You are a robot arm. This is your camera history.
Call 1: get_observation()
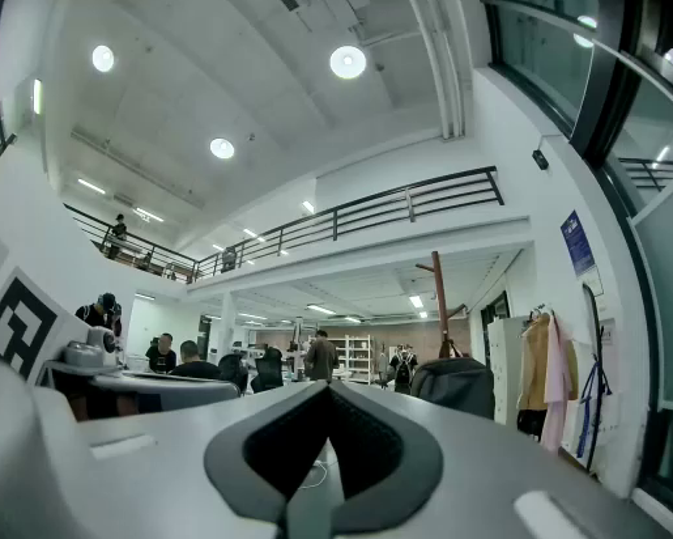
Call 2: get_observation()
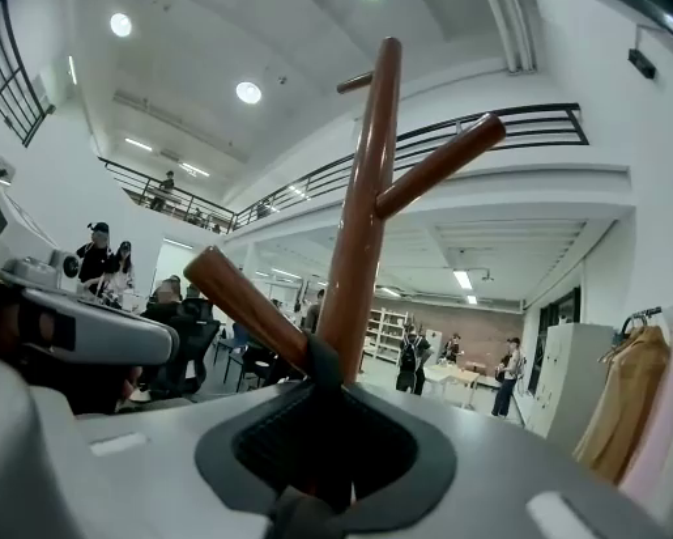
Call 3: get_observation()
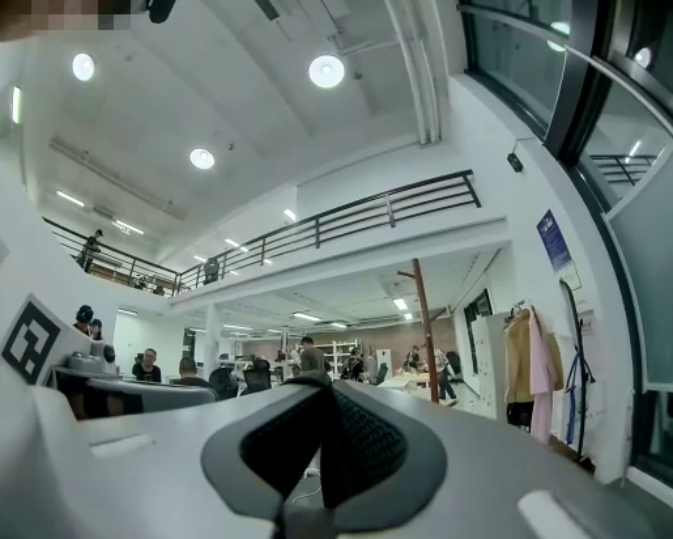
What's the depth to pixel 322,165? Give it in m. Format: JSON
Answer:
{"result_m": 3.91}
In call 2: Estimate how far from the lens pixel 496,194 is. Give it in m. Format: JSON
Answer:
{"result_m": 1.28}
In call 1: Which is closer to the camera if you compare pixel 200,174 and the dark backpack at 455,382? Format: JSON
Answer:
{"result": "dark backpack at 455,382"}
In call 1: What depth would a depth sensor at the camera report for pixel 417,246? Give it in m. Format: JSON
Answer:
{"result_m": 2.42}
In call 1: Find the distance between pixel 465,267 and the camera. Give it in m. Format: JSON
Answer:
{"result_m": 3.20}
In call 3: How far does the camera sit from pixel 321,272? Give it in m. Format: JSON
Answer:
{"result_m": 2.93}
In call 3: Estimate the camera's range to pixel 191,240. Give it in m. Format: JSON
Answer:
{"result_m": 5.55}
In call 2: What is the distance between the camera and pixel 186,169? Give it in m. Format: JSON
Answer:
{"result_m": 6.61}
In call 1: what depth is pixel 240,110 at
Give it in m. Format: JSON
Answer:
{"result_m": 3.49}
